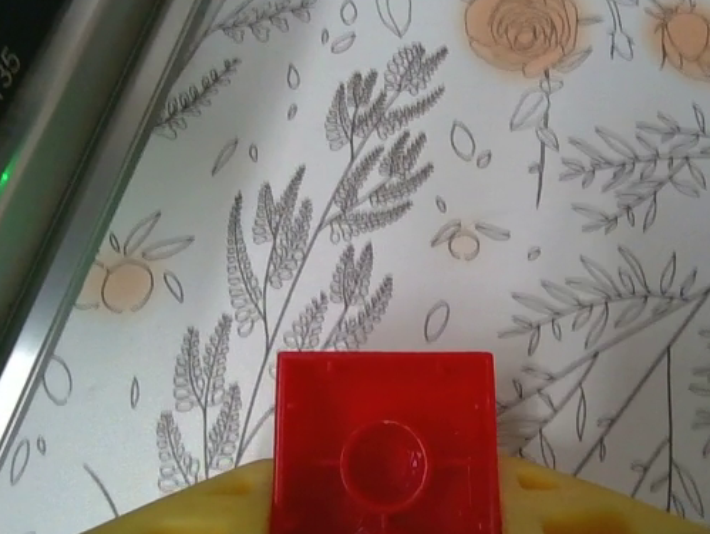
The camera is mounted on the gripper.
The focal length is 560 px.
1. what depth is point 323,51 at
0.128 metres
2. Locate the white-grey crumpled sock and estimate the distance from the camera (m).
I don't see any white-grey crumpled sock in this image.
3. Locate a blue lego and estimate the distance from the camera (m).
There isn't a blue lego in this view.
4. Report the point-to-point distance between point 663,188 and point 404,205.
0.054 metres
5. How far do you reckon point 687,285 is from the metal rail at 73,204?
0.127 metres
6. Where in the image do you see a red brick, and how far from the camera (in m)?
384,490, 0.078 metres
